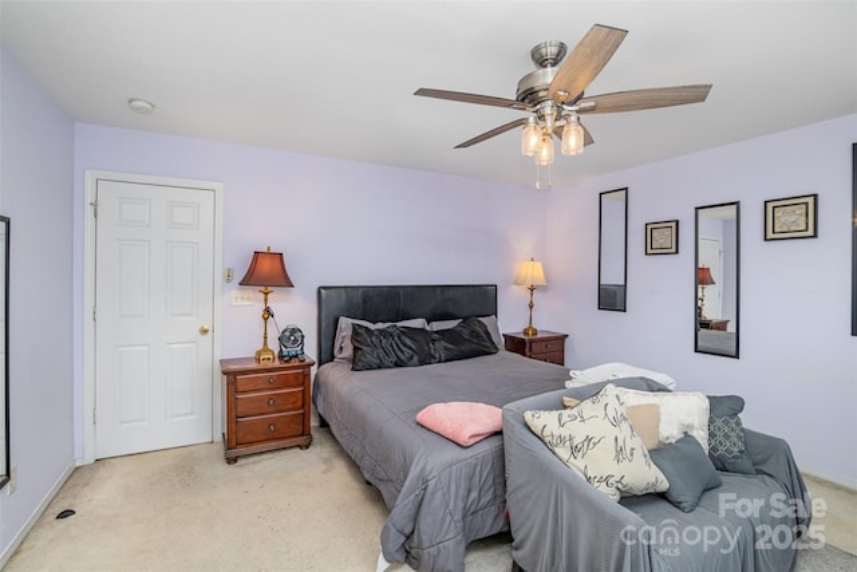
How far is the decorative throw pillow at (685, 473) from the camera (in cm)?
172.5
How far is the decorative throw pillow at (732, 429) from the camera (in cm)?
195.4
